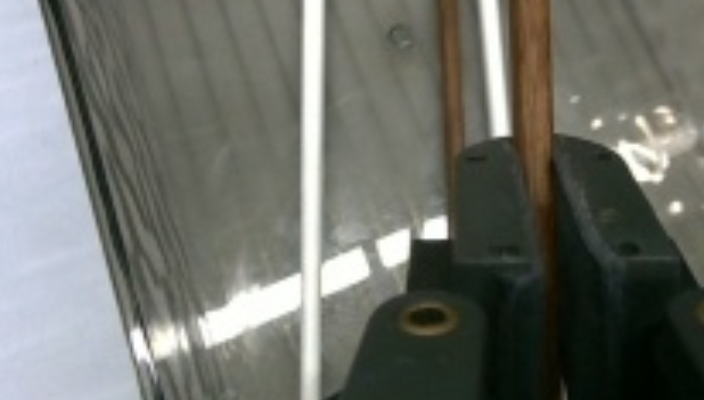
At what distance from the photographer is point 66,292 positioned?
0.664 ft

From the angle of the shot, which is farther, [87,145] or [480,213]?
[87,145]

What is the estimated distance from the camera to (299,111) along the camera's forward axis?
213 mm

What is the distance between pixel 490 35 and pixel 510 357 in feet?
0.512

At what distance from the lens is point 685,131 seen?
21.1cm

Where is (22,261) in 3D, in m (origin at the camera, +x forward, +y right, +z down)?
(0.205, -0.082, 0.015)

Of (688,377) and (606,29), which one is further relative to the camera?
(606,29)

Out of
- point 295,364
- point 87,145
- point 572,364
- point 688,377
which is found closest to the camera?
point 688,377

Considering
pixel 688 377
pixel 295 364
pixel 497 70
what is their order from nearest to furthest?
pixel 688 377 → pixel 295 364 → pixel 497 70

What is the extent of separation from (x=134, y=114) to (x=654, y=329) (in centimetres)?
15.6

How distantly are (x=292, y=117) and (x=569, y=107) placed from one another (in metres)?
0.081

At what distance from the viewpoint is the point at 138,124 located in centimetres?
19.8

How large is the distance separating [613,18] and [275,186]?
0.115 m

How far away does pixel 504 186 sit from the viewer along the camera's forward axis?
0.304 feet

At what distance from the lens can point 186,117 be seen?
0.697ft

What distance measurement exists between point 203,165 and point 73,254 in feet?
0.127

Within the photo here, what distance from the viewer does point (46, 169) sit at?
211mm

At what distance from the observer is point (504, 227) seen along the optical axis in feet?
0.273

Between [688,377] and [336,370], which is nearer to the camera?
[688,377]

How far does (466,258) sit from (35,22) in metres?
0.185

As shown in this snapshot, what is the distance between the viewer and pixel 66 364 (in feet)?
0.647

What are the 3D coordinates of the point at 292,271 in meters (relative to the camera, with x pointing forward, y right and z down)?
(0.200, -0.015, 0.018)

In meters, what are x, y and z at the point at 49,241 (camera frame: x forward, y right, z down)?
(0.206, -0.076, 0.010)
